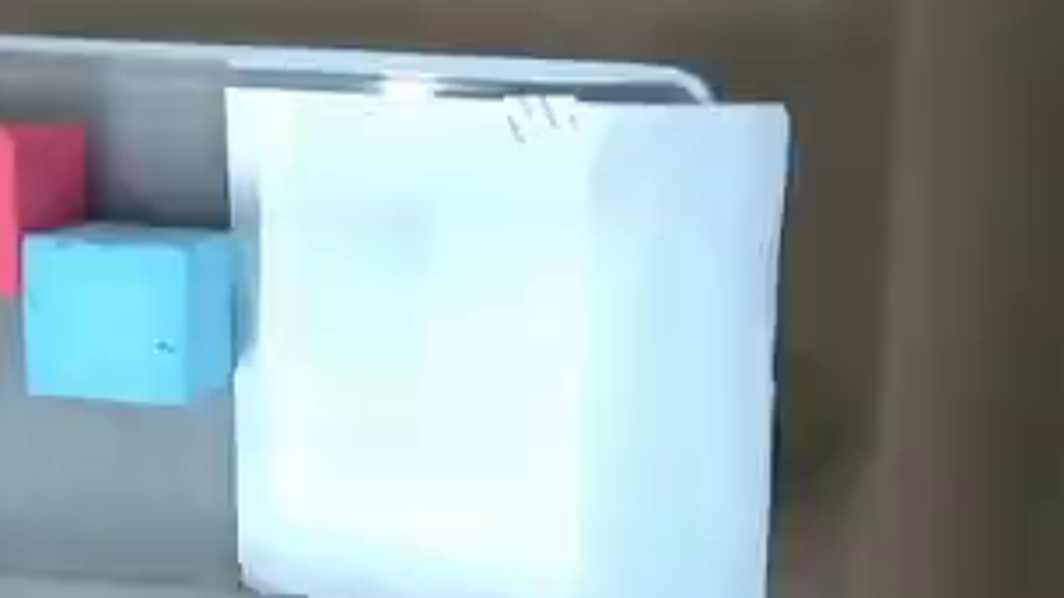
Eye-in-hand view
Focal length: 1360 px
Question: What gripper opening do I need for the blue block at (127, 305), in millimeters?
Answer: The blue block at (127, 305): about 75 millimeters.

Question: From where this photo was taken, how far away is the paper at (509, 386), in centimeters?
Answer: Roughly 56.1 centimeters.

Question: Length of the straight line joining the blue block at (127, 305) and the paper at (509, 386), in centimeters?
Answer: Around 15.1 centimeters.

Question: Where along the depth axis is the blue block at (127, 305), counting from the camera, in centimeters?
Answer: 49.4 centimeters, roughly.

